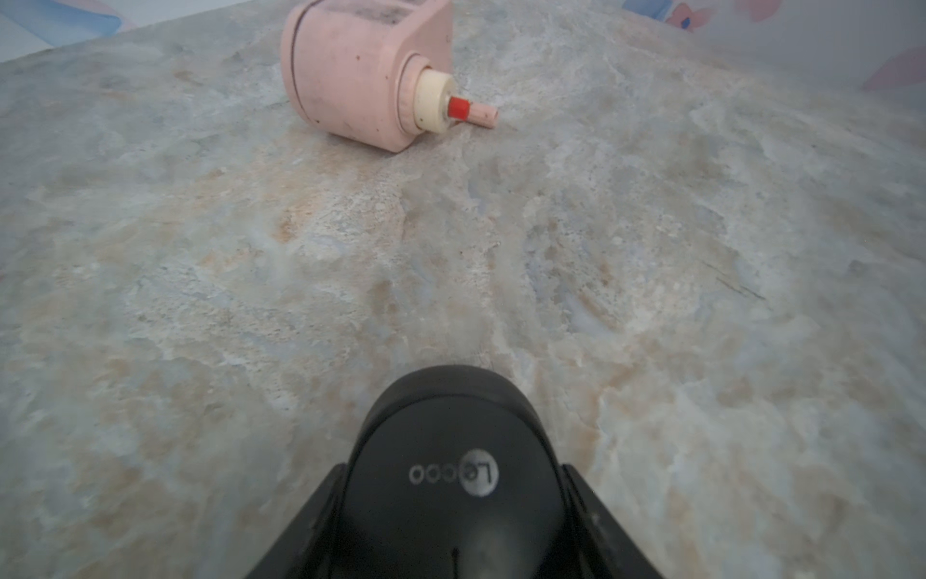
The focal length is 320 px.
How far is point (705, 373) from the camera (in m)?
0.127
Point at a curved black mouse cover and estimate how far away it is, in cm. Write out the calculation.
Pixel: (455, 501)
Edges: (348, 472), (558, 472)
Span in the image = 558 - 348 = 210 px
Actual span: about 4.7 cm
Depth = focal length * actual span / span in the image = 320 * 4.7 / 210 = 7.2 cm
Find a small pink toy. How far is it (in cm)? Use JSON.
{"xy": [364, 53], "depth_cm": 14.8}
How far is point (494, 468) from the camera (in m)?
0.069
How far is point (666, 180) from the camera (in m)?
0.190
